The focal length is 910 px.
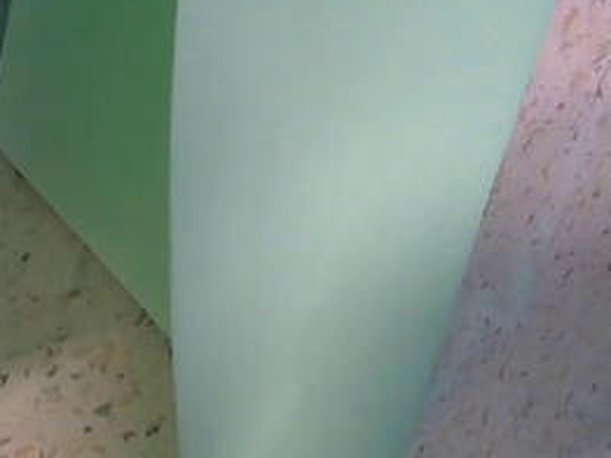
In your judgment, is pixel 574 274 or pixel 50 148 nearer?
pixel 50 148

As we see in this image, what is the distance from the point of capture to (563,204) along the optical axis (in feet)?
0.68

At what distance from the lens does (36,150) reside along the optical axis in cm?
9.0

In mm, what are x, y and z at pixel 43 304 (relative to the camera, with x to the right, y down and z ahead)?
(-31, 9, 105)

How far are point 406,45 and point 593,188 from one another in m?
0.10

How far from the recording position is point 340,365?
0.477ft

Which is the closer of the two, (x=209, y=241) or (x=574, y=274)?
(x=209, y=241)

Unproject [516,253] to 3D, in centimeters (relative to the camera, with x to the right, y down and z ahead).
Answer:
(4.4, 0.5, 20.1)

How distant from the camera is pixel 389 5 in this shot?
0.12 metres

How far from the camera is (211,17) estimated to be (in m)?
0.10

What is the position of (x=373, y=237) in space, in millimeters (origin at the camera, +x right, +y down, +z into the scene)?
(10, 1, 138)

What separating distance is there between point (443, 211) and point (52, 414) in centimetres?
7.2

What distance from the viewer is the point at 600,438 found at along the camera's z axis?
0.33 metres

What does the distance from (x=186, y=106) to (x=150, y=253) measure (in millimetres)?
17

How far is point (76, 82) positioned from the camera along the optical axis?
8.7 cm

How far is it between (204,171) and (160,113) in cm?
1.4

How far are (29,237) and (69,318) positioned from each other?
1.5 centimetres

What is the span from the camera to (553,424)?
0.917ft

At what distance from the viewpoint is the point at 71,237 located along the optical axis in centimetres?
10.3

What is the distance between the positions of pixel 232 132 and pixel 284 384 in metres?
0.04
